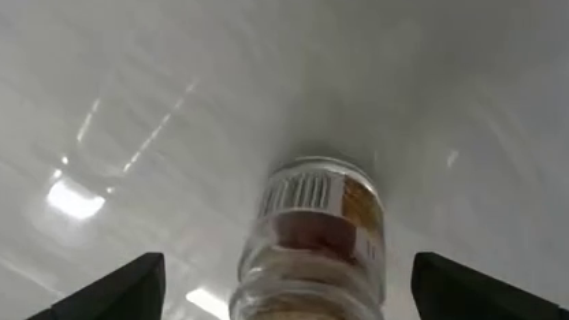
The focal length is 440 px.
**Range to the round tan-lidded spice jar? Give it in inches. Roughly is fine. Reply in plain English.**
Close to 4 inches.

